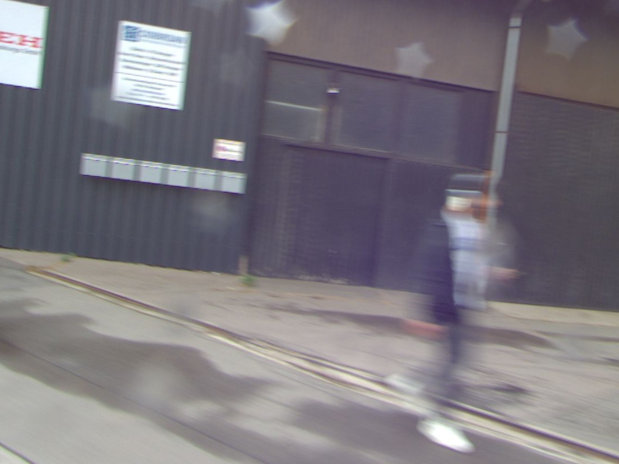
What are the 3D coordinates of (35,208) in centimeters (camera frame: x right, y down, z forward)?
(-417, -36, 950)

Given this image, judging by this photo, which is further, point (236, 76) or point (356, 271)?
point (356, 271)

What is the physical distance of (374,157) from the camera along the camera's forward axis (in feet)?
33.1

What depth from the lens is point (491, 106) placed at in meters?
10.1

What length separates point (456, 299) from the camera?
361 centimetres

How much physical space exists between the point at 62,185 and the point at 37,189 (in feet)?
1.20

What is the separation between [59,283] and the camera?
7.57 m

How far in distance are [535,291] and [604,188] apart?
7.66ft

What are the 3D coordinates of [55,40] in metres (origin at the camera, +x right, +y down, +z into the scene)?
(-3.84, -2.84, 9.30)

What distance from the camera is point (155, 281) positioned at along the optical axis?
883 centimetres

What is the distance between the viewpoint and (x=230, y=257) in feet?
32.1

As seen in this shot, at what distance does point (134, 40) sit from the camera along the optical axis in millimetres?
9387

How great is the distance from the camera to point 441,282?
12.0 feet

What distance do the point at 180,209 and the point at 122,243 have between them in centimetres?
103

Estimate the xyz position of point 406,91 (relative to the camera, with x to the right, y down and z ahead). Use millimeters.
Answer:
(1756, -2419, 10080)

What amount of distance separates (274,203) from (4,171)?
4077 millimetres

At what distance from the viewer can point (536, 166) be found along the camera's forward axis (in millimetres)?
10172

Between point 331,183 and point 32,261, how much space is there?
4.64 m

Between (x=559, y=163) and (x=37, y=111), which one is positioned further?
(x=559, y=163)

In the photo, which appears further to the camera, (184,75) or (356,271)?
(356,271)

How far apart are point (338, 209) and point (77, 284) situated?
4352 millimetres
